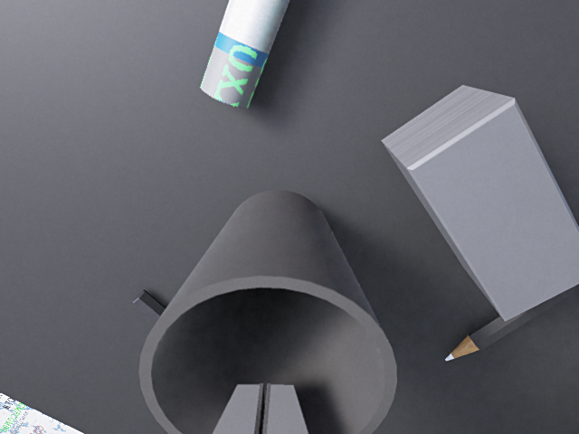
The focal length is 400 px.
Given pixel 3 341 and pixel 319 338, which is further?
pixel 3 341

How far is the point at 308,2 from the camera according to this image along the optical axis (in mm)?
143

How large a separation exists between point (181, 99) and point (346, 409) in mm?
124

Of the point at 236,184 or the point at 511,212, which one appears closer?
the point at 511,212

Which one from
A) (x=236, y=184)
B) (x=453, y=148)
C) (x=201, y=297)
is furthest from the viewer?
(x=236, y=184)

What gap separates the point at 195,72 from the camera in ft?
0.50

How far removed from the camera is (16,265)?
0.19 metres

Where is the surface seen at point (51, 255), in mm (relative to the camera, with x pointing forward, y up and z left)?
(184, -18, 109)

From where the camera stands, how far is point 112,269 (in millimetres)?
187

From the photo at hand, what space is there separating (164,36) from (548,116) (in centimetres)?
15.0

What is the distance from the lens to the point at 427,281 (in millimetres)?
188

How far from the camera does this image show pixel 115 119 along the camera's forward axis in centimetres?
15.9

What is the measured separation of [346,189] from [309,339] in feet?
0.21

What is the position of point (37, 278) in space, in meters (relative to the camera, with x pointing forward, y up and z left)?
(0.189, -0.029, 0.118)

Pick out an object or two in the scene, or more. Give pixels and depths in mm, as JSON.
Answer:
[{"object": "cup", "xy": [270, 326], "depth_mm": 159}, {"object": "block", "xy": [491, 197], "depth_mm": 128}, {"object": "battery", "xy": [242, 50], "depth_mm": 132}, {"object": "pencil", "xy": [501, 327], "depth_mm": 188}]

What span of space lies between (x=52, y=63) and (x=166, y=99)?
0.142 feet

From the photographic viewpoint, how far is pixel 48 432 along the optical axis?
138.9 centimetres

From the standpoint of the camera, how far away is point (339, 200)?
0.566 feet
